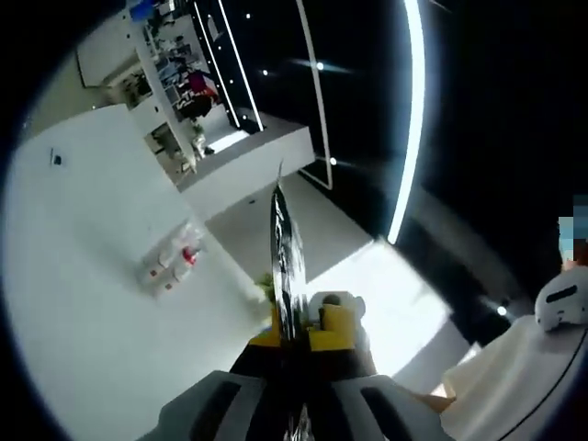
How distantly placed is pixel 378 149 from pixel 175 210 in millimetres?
2620

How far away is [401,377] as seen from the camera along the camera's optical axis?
1749 mm

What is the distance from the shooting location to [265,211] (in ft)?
11.206

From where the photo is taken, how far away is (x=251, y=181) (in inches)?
109.89

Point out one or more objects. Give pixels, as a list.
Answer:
- white table (83, 303)

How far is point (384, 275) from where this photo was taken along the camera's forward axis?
8.574 ft

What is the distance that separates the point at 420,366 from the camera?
5.820 feet

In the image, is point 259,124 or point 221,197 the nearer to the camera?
point 221,197

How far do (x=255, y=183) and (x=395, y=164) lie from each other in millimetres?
2086

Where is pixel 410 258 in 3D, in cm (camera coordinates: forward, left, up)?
(268.0, -166.3, -27.8)

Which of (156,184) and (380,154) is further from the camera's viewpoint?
(380,154)

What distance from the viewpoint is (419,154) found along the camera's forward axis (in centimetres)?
142.6

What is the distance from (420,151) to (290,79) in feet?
9.161

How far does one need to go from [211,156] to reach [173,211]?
8.049 feet

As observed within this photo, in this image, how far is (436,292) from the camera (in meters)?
2.298

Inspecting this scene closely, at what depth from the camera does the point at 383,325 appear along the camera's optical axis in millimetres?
2204

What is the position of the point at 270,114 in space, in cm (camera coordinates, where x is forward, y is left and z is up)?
(392.3, 77.6, 304.1)

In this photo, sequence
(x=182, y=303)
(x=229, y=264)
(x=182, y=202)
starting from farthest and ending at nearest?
(x=229, y=264) → (x=182, y=202) → (x=182, y=303)
